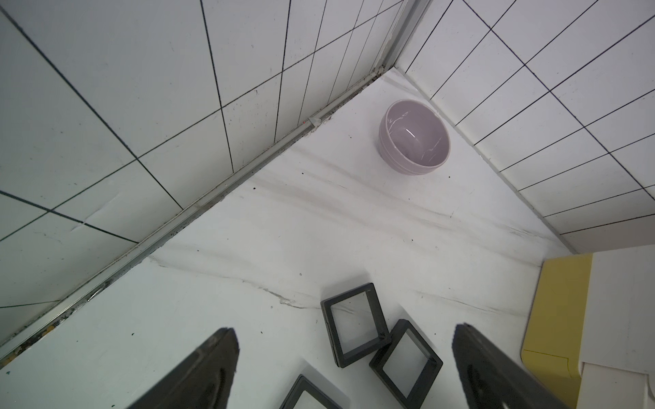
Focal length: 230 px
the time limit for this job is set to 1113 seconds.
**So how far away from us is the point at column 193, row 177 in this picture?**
The point at column 193, row 177 appears at a camera distance of 26.7 cm.

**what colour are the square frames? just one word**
black

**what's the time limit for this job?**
the time limit is 1113 seconds.

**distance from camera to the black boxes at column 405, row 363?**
The distance from the camera to the black boxes at column 405, row 363 comes out to 29.5 cm.

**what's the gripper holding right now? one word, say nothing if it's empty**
nothing

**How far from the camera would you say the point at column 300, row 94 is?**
Along the camera's viewing axis, the point at column 300, row 94 is 33.2 cm out.

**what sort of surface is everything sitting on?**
it's a white surface with grey marble-like streaks.

